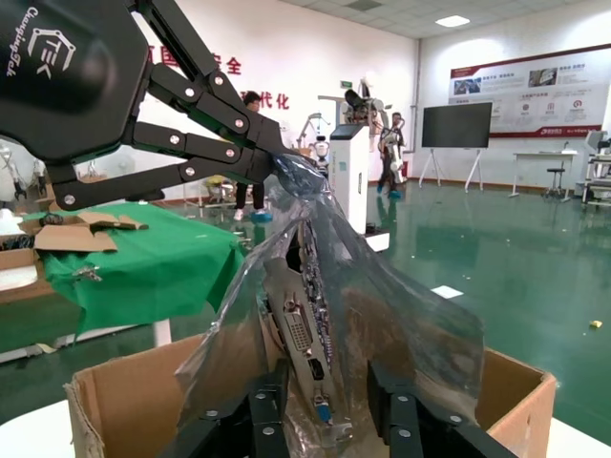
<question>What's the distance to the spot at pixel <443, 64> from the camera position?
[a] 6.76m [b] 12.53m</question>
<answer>a</answer>
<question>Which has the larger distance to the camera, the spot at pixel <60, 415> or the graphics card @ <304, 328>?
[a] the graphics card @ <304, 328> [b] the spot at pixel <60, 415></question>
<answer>b</answer>
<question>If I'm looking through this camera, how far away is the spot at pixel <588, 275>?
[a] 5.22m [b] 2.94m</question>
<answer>b</answer>
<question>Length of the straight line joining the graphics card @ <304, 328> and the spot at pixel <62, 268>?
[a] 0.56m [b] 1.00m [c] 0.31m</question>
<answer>b</answer>
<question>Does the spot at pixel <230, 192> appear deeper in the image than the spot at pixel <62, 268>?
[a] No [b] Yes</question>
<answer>b</answer>
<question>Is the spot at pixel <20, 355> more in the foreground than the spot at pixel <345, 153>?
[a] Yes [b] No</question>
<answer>a</answer>
